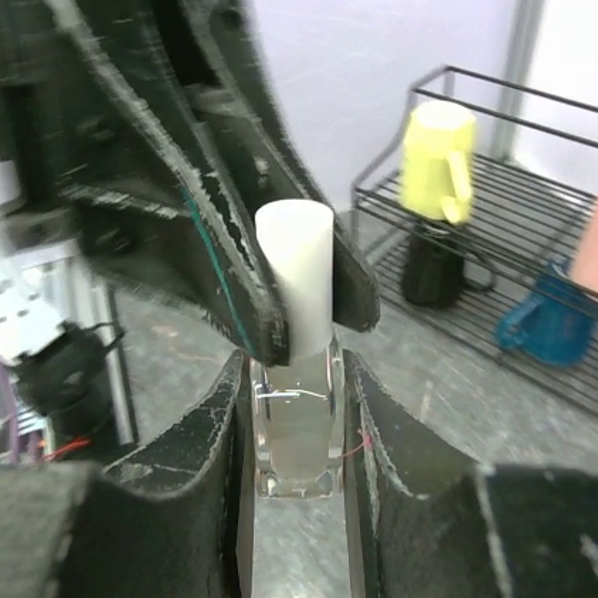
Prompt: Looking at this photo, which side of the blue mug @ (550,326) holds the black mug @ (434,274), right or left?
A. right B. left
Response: B

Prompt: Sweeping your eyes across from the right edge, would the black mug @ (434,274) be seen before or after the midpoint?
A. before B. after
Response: A

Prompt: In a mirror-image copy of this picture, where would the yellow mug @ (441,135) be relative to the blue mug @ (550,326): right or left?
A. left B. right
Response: B

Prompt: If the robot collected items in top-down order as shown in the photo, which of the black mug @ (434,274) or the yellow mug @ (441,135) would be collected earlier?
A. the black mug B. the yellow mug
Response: B

